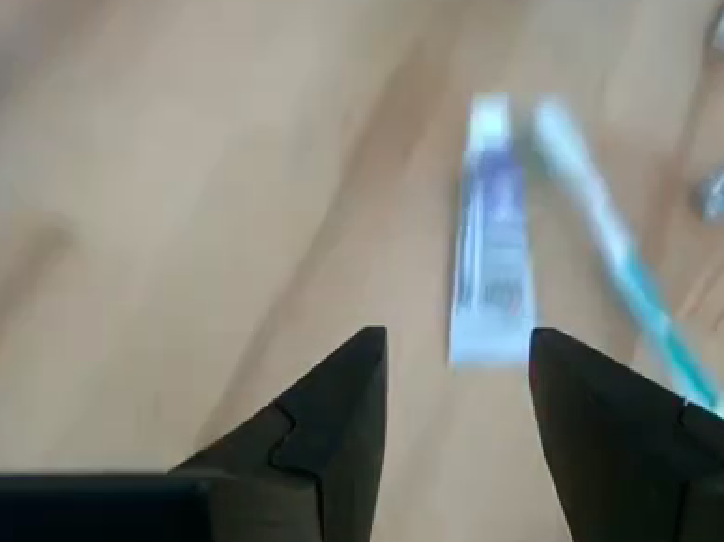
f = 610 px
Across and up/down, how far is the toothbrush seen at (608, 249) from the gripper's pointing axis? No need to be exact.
Right: 3 inches and down: 1 inch.
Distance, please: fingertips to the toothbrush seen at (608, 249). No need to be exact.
Approx. 6 inches.
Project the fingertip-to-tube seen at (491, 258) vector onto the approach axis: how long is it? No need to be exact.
Approx. 5 inches.
